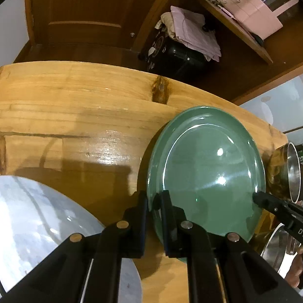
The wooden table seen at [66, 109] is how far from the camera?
I'd estimate 5 in.
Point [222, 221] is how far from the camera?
I'd estimate 6 in.
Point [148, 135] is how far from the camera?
I'd estimate 6 in.
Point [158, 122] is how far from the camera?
I'd estimate 6 in.
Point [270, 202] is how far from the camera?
I'd estimate 6 in.
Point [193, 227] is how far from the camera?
I'd estimate 3 in.
